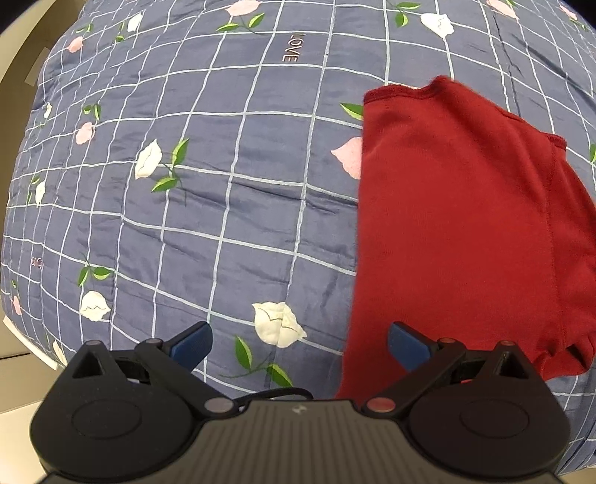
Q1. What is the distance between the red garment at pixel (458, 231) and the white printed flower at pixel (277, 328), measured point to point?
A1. Around 17.4 centimeters.

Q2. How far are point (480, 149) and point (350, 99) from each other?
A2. Around 13.1 centimeters.

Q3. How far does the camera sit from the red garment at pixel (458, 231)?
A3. Around 19.9 centimeters.

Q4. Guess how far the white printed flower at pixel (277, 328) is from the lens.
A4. Around 23.6 centimeters.

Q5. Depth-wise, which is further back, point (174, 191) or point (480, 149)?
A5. Point (174, 191).

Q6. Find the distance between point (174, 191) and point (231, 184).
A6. Around 6.6 centimeters.

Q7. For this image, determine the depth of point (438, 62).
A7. Around 21.5 centimeters.

